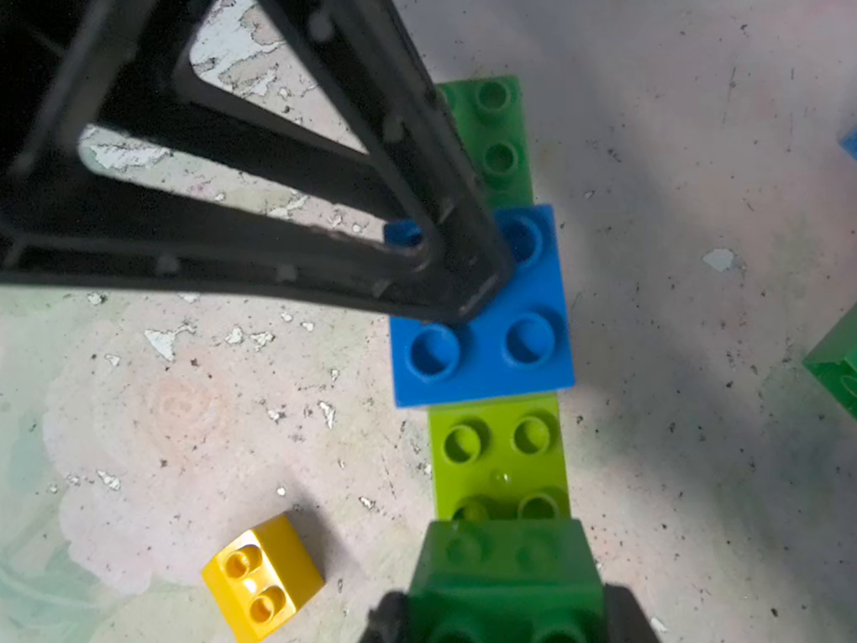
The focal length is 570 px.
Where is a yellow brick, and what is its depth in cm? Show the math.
Pixel: (260, 580)
Endpoints: (238, 537), (287, 622)
Size in the image = sqrt((287 - 238)**2 + (622 - 537)**2) = 98 px
Physical size ~ 3.2 cm
Distance = focal length * physical size / size in the image = 570 * 3.2 / 98 = 18.6 cm
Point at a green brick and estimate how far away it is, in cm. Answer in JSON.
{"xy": [507, 576], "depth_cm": 9.1}
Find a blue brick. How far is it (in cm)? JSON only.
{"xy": [499, 349], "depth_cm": 9.9}
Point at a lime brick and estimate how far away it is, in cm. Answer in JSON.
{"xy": [499, 458], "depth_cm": 11.8}
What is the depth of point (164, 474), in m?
0.23
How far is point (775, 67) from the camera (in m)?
0.26
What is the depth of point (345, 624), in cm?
22.1
